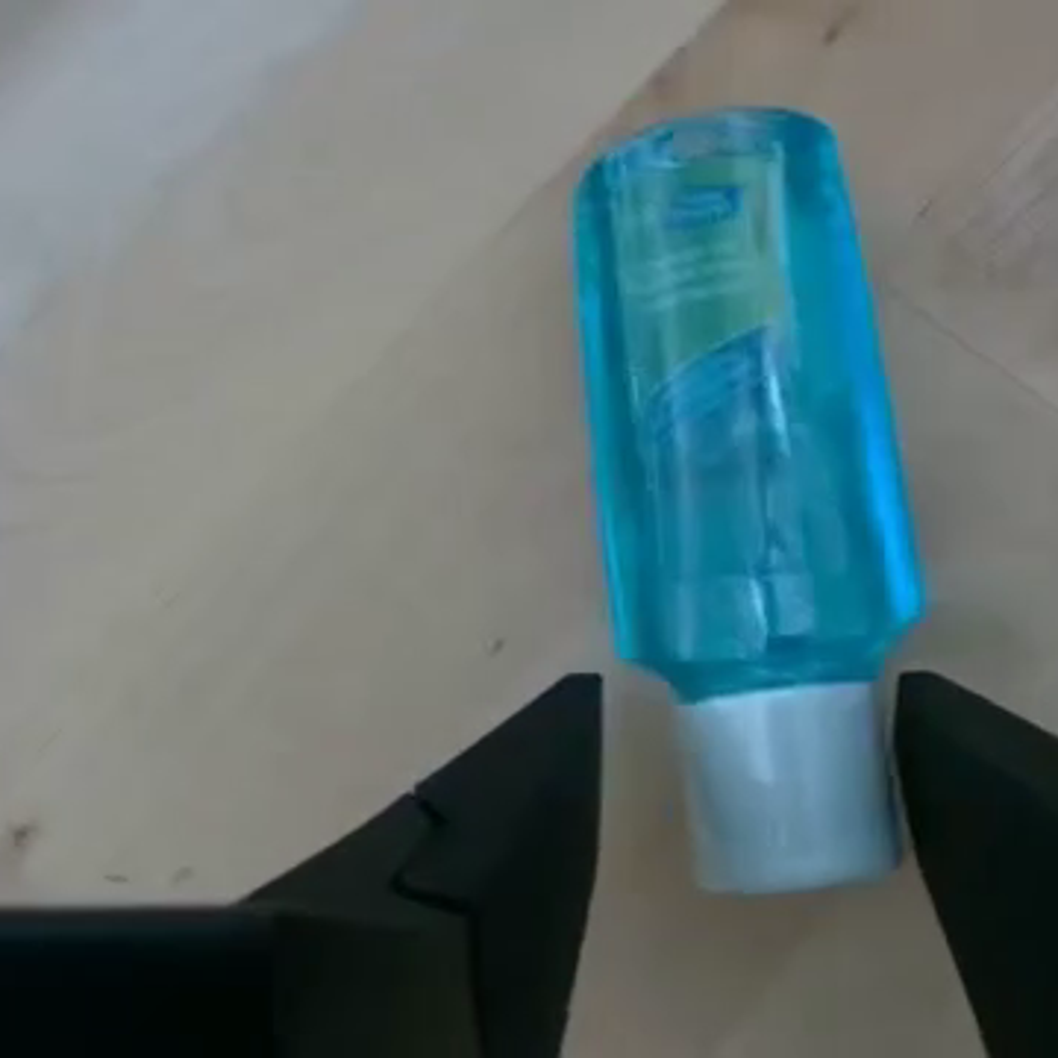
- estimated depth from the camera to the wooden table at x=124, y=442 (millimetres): 134
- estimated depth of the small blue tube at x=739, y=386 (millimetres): 96
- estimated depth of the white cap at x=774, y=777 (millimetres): 94
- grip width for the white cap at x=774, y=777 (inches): 0.8
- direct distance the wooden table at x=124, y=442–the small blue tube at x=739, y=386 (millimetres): 91
